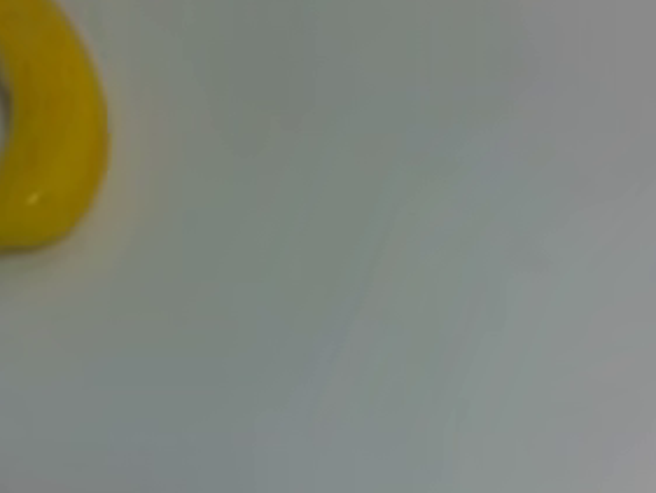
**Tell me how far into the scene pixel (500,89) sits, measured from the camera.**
Around 498 millimetres

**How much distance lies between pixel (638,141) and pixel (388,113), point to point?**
Around 84 millimetres

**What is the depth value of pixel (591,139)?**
Around 485 millimetres

